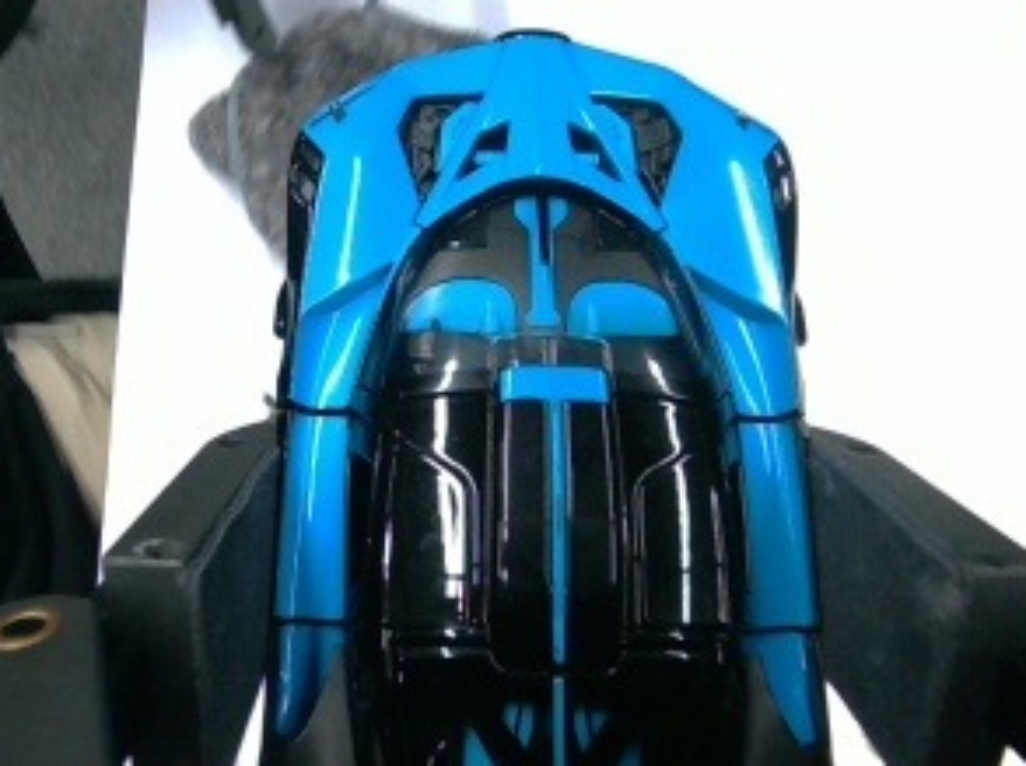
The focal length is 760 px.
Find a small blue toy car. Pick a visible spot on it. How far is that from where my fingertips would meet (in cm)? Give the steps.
Where the fingertips would meet: at (518, 457), depth ≈ 11.2 cm
Small blue toy car: at (548, 610), depth ≈ 7.1 cm
Ahead = object depth − fingertip depth = 7.1 − 11.2 = -4.1 cm
Right of the fingertips ≈ 0.0 cm
Down from the fingertips ≈ 1.2 cm
Total distance = √(ahead² + right² + down²) = √((-4.1)² + 0.0² + 1.2²) = 4.3 cm
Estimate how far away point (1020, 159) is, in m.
0.396
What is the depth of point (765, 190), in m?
0.085
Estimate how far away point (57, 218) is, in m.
1.103
